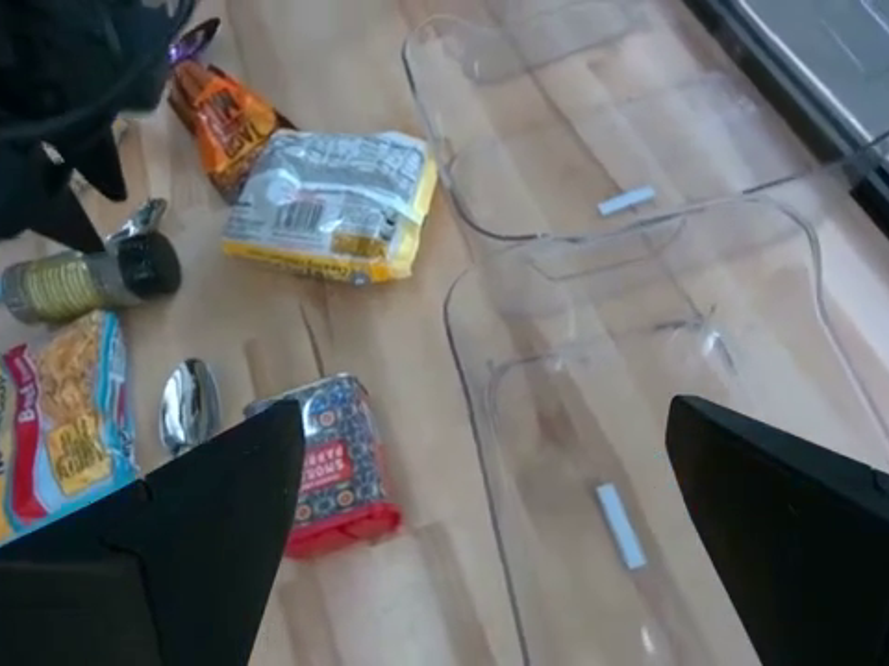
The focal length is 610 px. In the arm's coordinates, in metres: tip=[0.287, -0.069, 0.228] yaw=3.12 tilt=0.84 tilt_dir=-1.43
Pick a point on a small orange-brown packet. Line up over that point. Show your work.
Small orange-brown packet: at (230, 119)
Going straight down, the gripper lands at: (545, 565)
Gap right in the image ≈ -0.215 m
Gap up in the image ≈ 0.324 m
Image right, in the arm's axes = (cos(yaw), sin(yaw)) = (cos(3.12), sin(3.12)) = (-1.000, 0.022)
Image up, in the arm's axes = (-sin(yaw), cos(yaw)) = (-0.022, -1.000)
Move = gap right * image right + gap up * image up = -0.215 * (-1.000, 0.022) + 0.324 * (-0.022, -1.000) = (0.208, -0.329) m
Target = tip + move = (0.287, -0.069) + (0.208, -0.329) = (0.495, -0.398) m
Distance to move = sqrt(0.208^2 + (-0.329)^2) = 0.389 m
Lined up to begin with (within 0.02 m)? 0.389 >= 0.02, so no
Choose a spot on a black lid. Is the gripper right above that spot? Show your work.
Black lid: at (147, 259)
Going straight down, the gripper lands at: (545, 565)
Gap right in the image ≈ -0.242 m
Gap up in the image ≈ 0.188 m
Image right, in the arm's axes = (cos(yaw), sin(yaw)) = (cos(3.12), sin(3.12)) = (-1.000, 0.022)
Image up, in the arm's axes = (-sin(yaw), cos(yaw)) = (-0.022, -1.000)
Move = gap right * image right + gap up * image up = -0.242 * (-1.000, 0.022) + 0.188 * (-0.022, -1.000) = (0.238, -0.193) m
Target = tip + move = (0.287, -0.069) + (0.238, -0.193) = (0.525, -0.262) m
Distance to move = sqrt(0.238^2 + (-0.193)^2) = 0.306 m
Lined up (within 0.02 m)? 0.306 >= 0.02, so no
